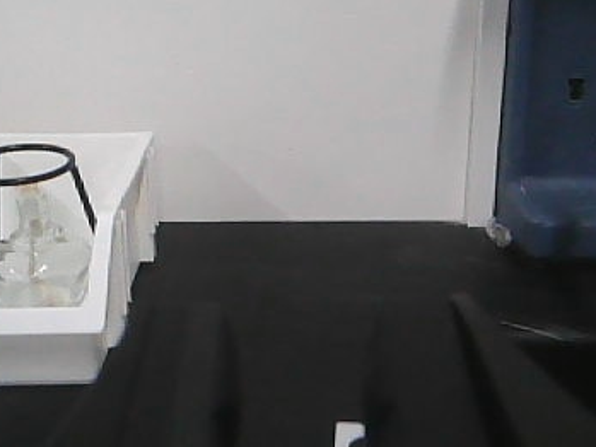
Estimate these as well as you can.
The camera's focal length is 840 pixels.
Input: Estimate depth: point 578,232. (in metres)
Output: about 0.697 metres
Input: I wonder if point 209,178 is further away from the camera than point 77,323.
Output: yes
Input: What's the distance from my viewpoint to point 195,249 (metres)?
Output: about 0.763 metres
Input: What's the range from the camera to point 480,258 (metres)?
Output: about 0.744 metres
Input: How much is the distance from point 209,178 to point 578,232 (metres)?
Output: about 0.335 metres
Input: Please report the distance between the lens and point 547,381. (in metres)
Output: about 0.094 metres
